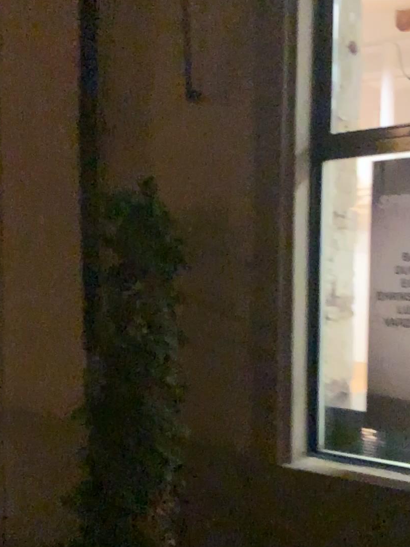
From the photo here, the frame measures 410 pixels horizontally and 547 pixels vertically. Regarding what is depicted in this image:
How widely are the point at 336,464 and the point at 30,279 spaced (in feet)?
6.72

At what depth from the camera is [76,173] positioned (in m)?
4.23

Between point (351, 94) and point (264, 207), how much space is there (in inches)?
39.1

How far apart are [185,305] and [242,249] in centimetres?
36

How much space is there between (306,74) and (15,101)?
73.8 inches

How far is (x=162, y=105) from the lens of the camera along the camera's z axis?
3915 millimetres

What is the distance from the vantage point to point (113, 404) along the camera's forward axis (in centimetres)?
338

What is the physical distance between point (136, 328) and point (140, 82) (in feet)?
4.25

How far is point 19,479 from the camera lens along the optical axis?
4.58 meters

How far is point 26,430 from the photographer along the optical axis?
15.0 feet

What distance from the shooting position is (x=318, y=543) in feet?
11.0

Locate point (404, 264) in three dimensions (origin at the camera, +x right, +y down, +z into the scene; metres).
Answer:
(0.81, -0.03, 3.37)

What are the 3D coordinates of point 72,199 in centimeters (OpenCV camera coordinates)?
(-71, -39, 434)

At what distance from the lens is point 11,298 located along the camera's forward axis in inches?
184

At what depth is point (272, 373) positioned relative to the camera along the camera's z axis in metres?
3.55

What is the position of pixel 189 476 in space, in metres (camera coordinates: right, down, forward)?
(-0.07, 0.92, 3.67)

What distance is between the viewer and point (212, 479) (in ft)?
12.0
